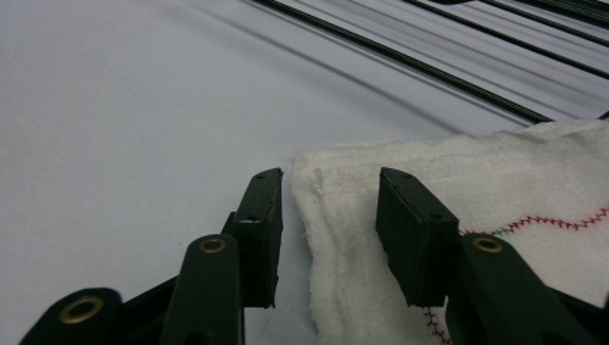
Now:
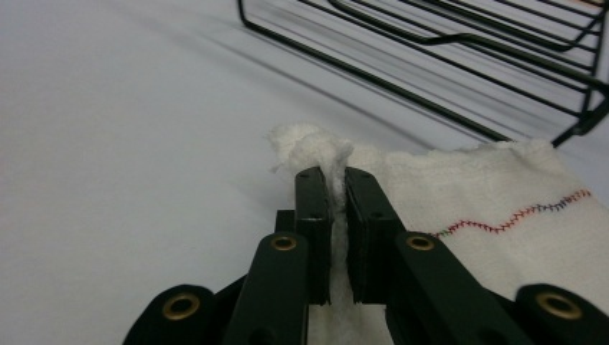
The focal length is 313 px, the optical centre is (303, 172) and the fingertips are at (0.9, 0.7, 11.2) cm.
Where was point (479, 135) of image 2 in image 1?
[512, 116]
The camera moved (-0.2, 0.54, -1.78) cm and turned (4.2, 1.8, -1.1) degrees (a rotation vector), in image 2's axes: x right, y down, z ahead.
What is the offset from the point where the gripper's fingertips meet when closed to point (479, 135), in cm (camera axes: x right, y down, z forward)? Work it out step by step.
In image 1: (512, 116)
Lens distortion: small, but there's too little parallax to triangulate reliably
Depth by eye ≈ 17.1 cm
Right of the camera = (x - centre x) × depth / focal length = (479 - 303) × 17.1 / 313 = 9.6 cm
Down from the camera = (y - centre y) × depth / focal length = (135 - 172) × 17.1 / 313 = -2.0 cm
From the fingertips = (right, down, depth) - fingertips = (9.6, -2.0, 17.1) - (0.9, 0.7, 11.2) = (8.7, -2.7, 5.9) cm
Would the fingertips close on that exact spot? no
